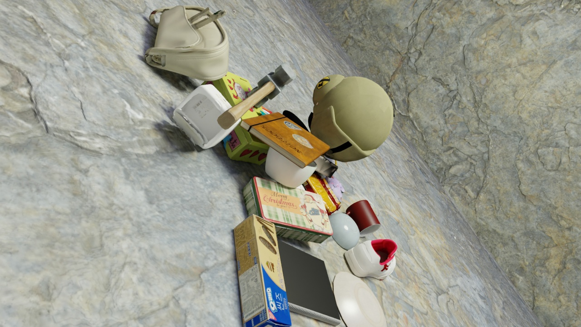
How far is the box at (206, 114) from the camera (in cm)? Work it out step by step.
Endpoints: (186, 96), (224, 137)
Real size: about 10.9 cm
Size in the image = sqrt((224 - 186)^2 + (137 - 96)^2) = 56 px
Focal length: about 420 px
Distance from the camera = focal length * real size / size in the image = 420 * 10.9 / 56 = 81.8 cm
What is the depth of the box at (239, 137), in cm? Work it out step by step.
Endpoints: (227, 72), (259, 165)
Real size: about 23.2 cm
Size in the image = sqrt((259 - 227)^2 + (165 - 72)^2) = 98 px
Distance from the camera = focal length * real size / size in the image = 420 * 23.2 / 98 = 99.4 cm
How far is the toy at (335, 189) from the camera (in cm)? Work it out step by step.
Endpoints: (326, 177), (341, 201)
Real size: about 8.5 cm
Size in the image = sqrt((341 - 326)^2 + (201 - 177)^2) = 28 px
Distance from the camera = focal length * real size / size in the image = 420 * 8.5 / 28 = 127.5 cm
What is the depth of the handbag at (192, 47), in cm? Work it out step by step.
Endpoints: (145, 52), (228, 52)
Real size: about 18.9 cm
Size in the image = 228 - 145 = 83 px
Distance from the camera = focal length * real size / size in the image = 420 * 18.9 / 83 = 95.6 cm
